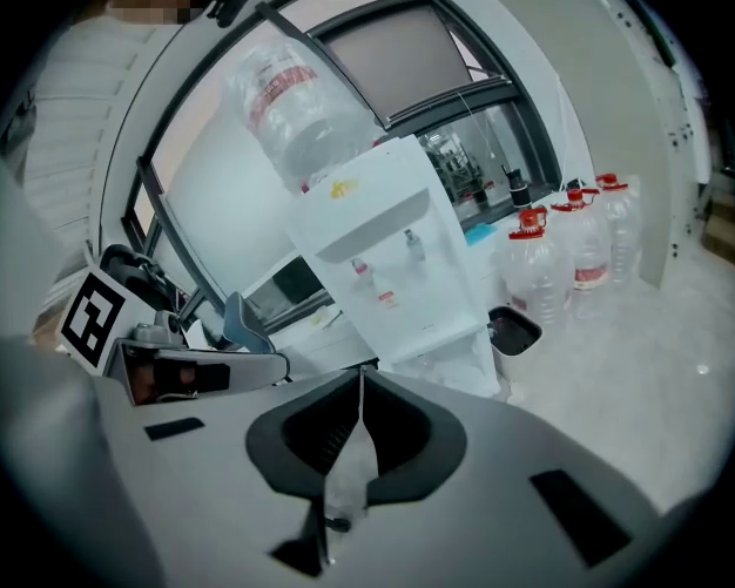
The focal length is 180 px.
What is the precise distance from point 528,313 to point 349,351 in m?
0.849

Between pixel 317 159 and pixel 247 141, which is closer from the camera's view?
pixel 317 159

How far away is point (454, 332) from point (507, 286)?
400 millimetres

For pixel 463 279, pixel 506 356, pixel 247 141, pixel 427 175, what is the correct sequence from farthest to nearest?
pixel 247 141
pixel 506 356
pixel 463 279
pixel 427 175

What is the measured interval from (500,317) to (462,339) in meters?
0.281

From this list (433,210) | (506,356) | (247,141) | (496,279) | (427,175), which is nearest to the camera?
(427,175)

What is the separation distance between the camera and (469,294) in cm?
36.4

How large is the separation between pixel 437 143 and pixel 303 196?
1.014m

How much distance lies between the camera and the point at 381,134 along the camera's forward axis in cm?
33.9

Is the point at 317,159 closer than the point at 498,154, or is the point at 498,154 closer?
the point at 317,159

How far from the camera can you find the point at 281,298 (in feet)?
5.222

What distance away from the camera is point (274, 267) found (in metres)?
1.164

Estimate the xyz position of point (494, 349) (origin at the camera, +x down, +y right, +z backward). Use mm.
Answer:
(187, 425, -508)

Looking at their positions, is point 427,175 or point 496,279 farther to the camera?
point 496,279

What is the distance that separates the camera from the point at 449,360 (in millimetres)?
605

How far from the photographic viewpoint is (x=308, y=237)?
1.042 feet

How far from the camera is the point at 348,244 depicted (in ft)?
1.079

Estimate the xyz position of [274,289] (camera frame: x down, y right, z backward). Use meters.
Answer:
(-0.040, -0.865, -1.525)

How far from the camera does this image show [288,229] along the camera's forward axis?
12.32 inches

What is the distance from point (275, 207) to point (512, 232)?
1.218 meters

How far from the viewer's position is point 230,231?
1.062m

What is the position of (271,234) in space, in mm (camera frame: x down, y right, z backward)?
(-399, -640, -1060)

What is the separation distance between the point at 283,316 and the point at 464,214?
1600mm
